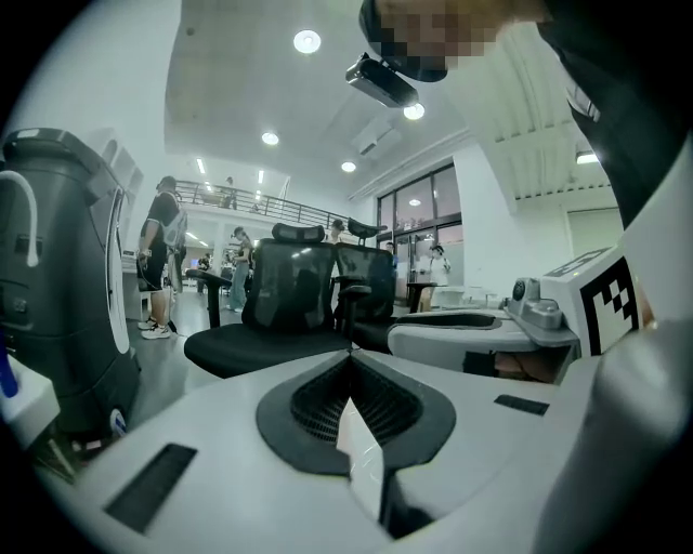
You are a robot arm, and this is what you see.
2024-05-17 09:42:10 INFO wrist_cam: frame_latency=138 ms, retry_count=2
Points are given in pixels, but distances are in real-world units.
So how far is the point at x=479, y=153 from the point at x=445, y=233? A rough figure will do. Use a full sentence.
The point at x=479, y=153 and the point at x=445, y=233 sit about 2.4 m from each other.
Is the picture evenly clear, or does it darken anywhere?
It darkens to black at the corners, as is common with a fisheye lens.
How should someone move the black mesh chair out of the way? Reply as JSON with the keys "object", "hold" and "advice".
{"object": "black mesh office chair", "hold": "the backrest or an armrest", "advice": "push it slowly and check that nobody is in the way"}
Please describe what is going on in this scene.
This is a wide-angle view of a bright indoor space with white walls, ceiling lights and a railed upper level. Black mesh office chairs stand near the middle, and several people are standing in the background. Pale equipment fills the foreground, including a part with a black and white marker on it.
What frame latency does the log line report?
138 ms
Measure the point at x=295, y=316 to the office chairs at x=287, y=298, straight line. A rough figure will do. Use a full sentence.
The direct distance between the point at x=295, y=316 and the office chairs at x=287, y=298 works out to 0.1 m.
